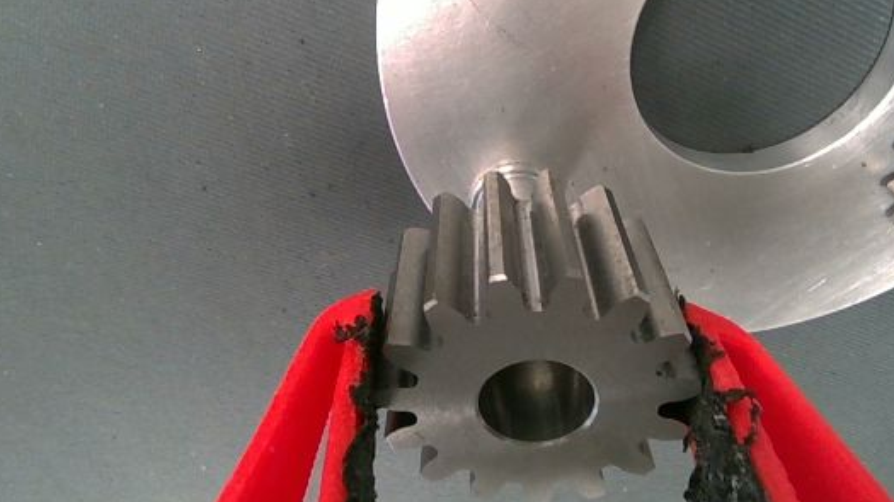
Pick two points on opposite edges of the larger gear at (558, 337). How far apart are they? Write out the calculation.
Actual size ≈ 3.6 cm
Endpoints: (387, 337), (688, 337)
Apparent size = 688 - 387 = 301 px
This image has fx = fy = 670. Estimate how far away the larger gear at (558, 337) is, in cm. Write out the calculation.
Depth = focal length · actual size / apparent size = 670 · 3.6 / 301 = 8.0 cm
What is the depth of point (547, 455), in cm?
8.9
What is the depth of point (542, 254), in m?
0.083
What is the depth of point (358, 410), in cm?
7.3
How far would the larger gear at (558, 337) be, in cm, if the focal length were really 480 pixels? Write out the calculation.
Depth = focal length · actual size / apparent size = 480 · 3.6 / 301 = 5.7 cm
